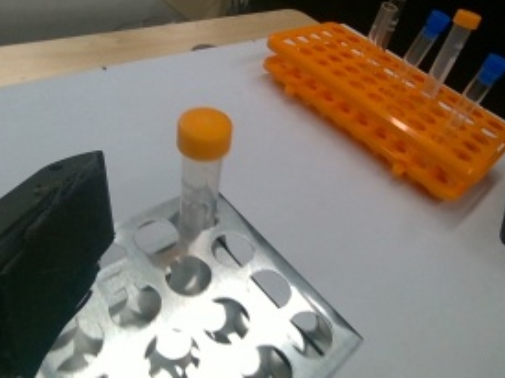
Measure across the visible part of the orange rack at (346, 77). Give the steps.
Real size ≈ 23.9 cm
Opposite edges: (268, 39), (487, 170)
Size in the image = √((487 - 268)² + (170 - 39)²) = 255 px
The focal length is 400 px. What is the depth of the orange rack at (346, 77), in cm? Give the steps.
Depth = focal length × real size / size in the image = 400 × 23.9 / 255 = 37.5 cm
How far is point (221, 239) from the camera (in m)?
0.178
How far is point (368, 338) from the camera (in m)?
0.241
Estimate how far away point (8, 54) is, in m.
0.402
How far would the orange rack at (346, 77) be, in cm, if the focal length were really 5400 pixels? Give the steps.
Depth = focal length × real size / size in the image = 5400 × 23.9 / 255 = 506.1 cm
